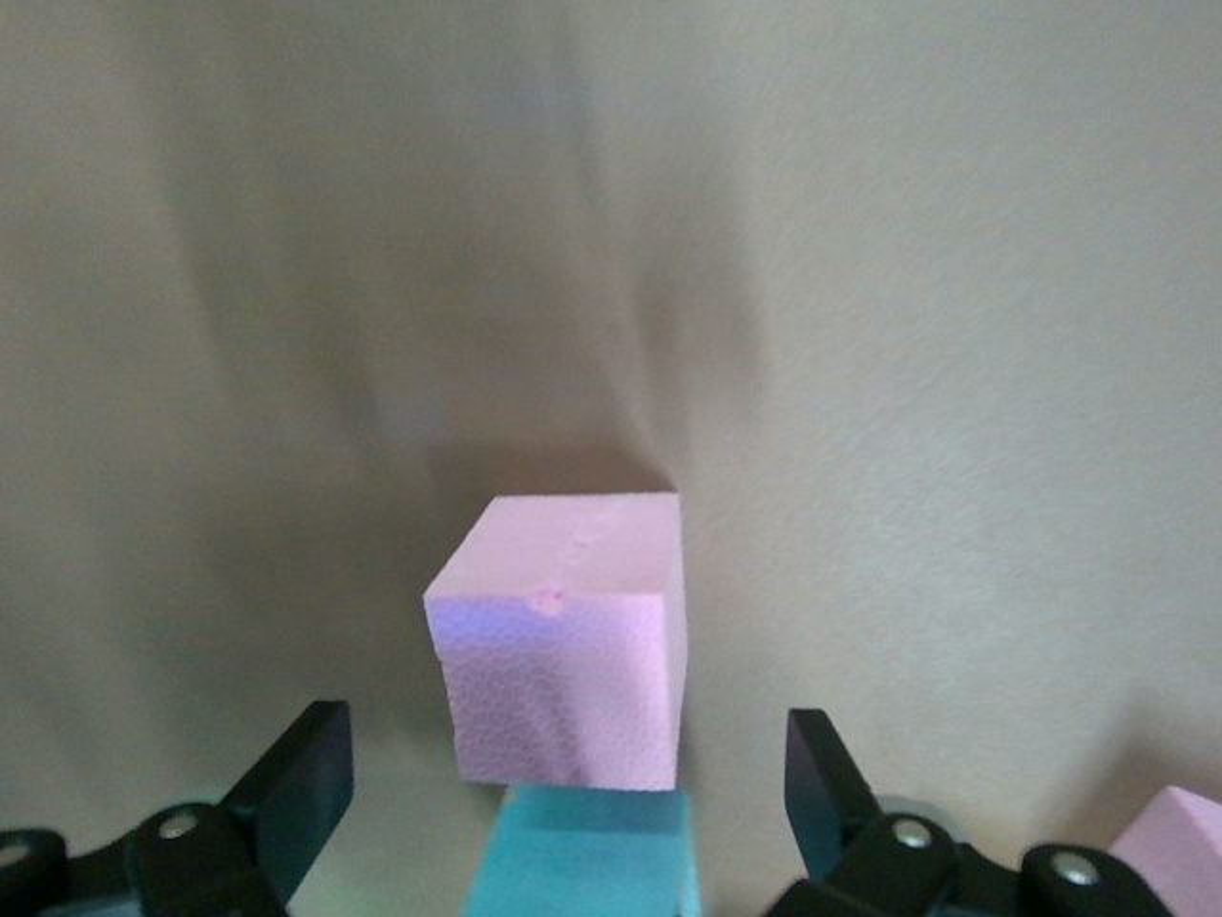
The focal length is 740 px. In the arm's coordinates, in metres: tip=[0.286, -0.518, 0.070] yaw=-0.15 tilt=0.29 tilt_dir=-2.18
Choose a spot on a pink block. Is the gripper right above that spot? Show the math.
Pink block: pixel (558, 625)
Going straight down, the gripper lands at: (580, 710)
Offset right in the picture ≈ -0.004 m
Offset up in the picture ≈ 0.023 m
Picture right, in the arm's axes = (cos(yaw), sin(yaw)) = (cos(-0.15), sin(-0.15)) = (0.989, -0.149)
Picture up, in the arm's axes = (-sin(yaw), cos(yaw)) = (0.149, 0.989)
Move = offset right * picture right + offset up * picture up = -0.004 * (0.989, -0.149) + 0.023 * (0.149, 0.989) = (-0.001, 0.023) m
Goal = tip + move = (0.286, -0.518) + (-0.001, 0.023) = (0.285, -0.495) m
Distance to move = sqrt((-0.001)^2 + 0.023^2) = 0.023 m
Lined up (within 0.02 m)? 0.023 >= 0.02, so no
